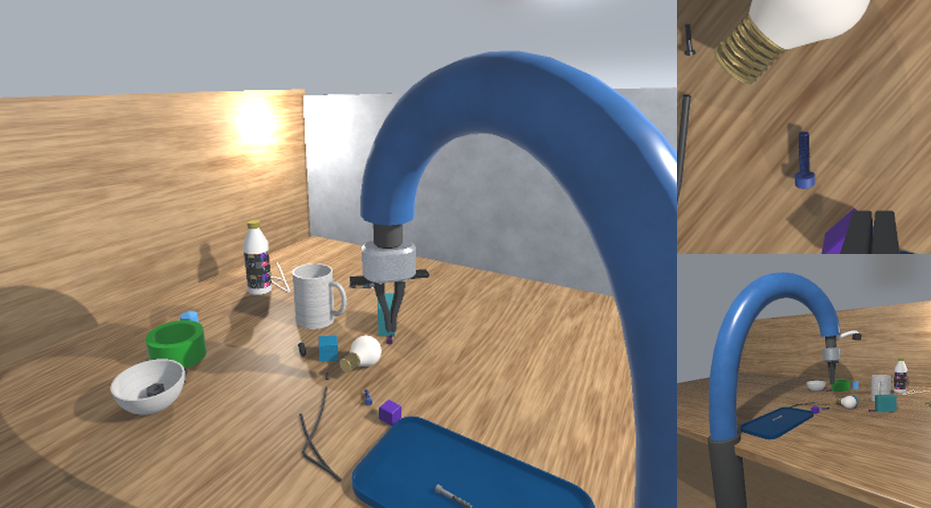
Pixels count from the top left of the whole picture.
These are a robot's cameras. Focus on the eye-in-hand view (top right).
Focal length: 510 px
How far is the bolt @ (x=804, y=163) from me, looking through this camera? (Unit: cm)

About 29 centimetres.

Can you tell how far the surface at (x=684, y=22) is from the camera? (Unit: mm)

About 284 millimetres.

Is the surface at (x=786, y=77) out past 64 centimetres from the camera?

Nope.

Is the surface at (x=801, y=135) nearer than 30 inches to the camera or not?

Yep.

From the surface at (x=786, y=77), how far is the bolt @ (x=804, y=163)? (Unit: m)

About 0.05 metres.

